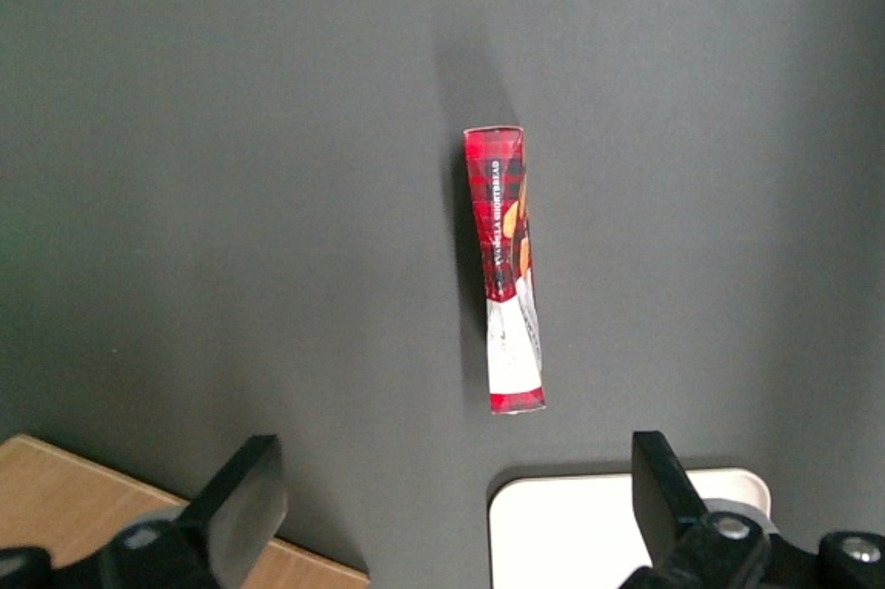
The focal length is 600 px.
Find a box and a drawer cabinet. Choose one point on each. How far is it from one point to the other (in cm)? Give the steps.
Box: pixel (508, 271), depth: about 42.0 cm
Drawer cabinet: pixel (62, 492), depth: about 50.4 cm
Gap across the image: about 42.3 cm
Depth gap = 50.4 - 42.0 = 8.4 cm
Straight-line distance = sqrt(gap across the image^2 + depth gap^2) = sqrt(42.3^2 + 8.4^2) = 43.1 cm
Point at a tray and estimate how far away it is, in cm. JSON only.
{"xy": [562, 548], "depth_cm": 57.6}
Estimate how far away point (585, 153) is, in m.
0.51
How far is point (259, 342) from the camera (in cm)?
53.8
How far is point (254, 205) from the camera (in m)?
0.52
